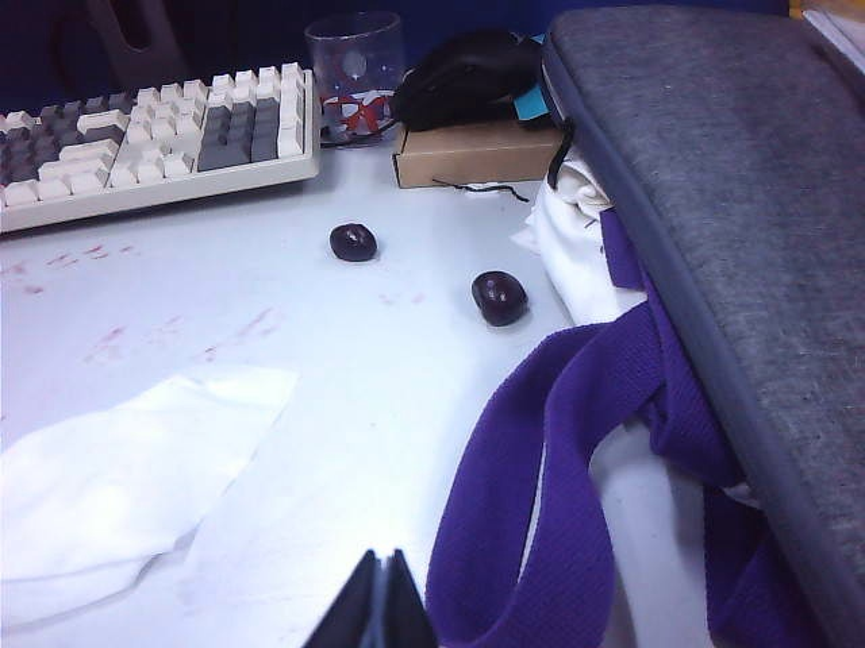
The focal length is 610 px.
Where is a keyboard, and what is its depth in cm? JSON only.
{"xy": [122, 151], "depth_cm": 46.8}
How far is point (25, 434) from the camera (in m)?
0.302
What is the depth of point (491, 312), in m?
0.322
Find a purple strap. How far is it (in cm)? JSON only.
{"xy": [592, 377], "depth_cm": 24.1}
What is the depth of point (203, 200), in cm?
48.6
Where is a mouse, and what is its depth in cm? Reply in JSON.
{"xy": [476, 68], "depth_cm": 44.0}
